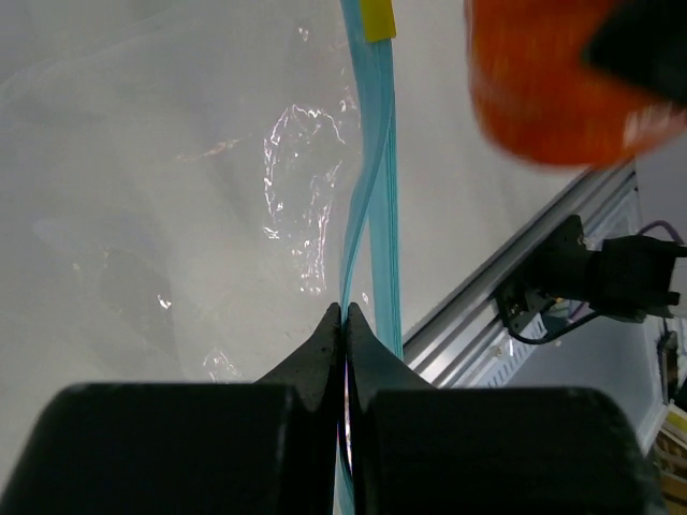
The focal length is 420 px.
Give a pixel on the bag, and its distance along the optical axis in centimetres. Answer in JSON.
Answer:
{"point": [215, 193], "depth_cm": 28.4}
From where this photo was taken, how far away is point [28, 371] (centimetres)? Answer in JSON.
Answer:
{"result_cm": 23.0}
